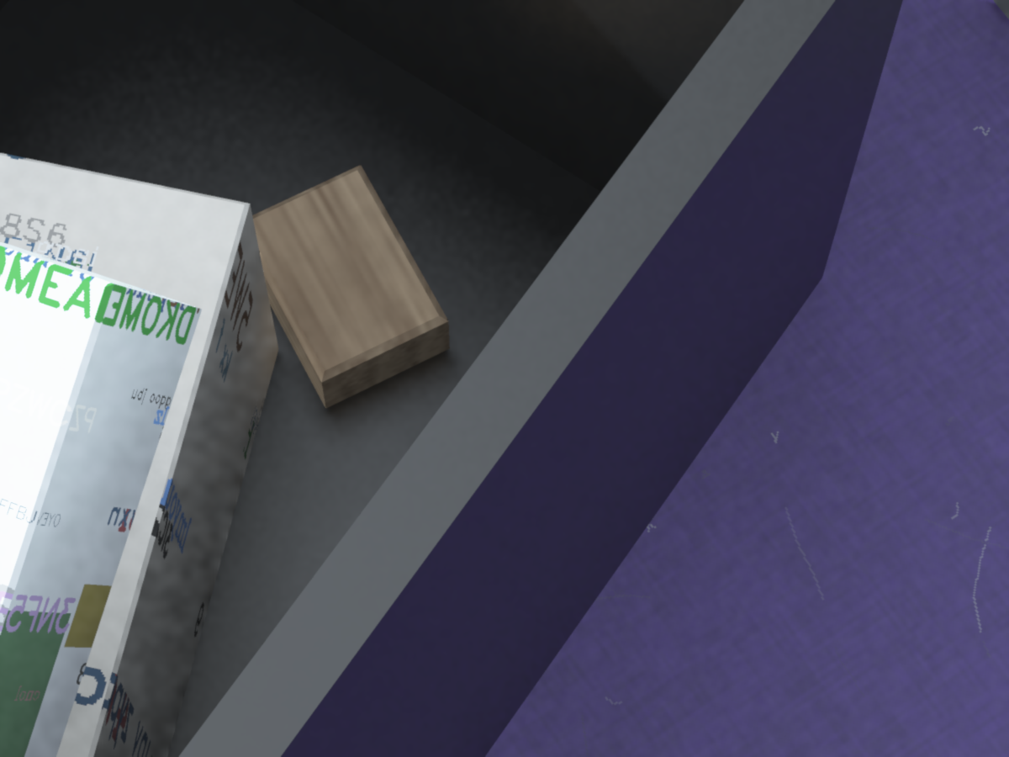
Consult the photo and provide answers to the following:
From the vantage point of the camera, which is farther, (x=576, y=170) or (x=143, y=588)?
(x=576, y=170)

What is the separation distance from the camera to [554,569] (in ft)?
1.581

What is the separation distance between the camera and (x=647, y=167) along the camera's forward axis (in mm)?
399

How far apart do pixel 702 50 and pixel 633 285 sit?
0.377 feet

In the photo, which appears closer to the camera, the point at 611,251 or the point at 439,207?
the point at 611,251

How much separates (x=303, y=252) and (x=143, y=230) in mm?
65

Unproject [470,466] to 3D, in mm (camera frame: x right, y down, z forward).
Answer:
(-5, 13, 381)

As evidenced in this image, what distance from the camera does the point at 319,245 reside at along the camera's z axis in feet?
1.829

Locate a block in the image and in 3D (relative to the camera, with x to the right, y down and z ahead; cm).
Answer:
(346, 287), at (-3.3, -1.9, 55.4)

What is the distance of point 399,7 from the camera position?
1.861 ft

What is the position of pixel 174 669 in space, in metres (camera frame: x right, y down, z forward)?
(-0.065, 0.058, 0.522)

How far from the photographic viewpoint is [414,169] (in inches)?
22.99

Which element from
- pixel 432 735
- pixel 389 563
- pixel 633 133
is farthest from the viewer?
pixel 633 133

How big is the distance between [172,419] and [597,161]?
0.131m

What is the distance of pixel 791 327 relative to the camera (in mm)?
574

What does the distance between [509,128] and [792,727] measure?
146mm

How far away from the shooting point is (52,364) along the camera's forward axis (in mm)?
378

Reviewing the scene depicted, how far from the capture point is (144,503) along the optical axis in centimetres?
47.7
